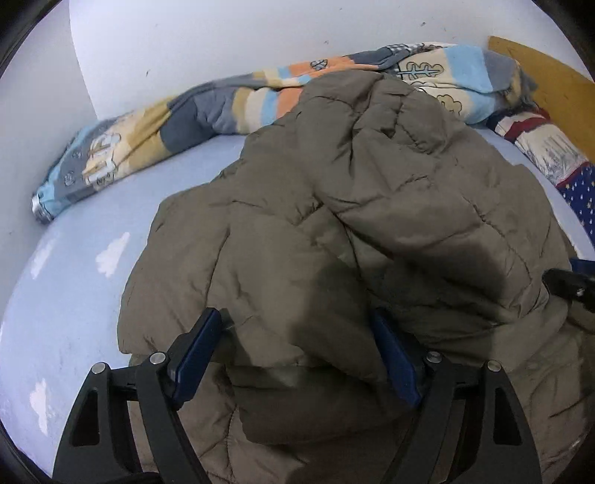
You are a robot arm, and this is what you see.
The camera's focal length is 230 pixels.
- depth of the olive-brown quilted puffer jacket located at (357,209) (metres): 0.10
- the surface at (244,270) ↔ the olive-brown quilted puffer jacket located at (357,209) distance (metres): 0.07
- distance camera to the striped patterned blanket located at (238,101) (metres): 0.38
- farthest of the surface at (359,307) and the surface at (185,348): surface at (359,307)
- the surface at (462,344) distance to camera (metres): 0.09
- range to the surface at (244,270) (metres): 0.12
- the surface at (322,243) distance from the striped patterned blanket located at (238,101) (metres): 0.42
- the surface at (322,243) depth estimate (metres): 0.11
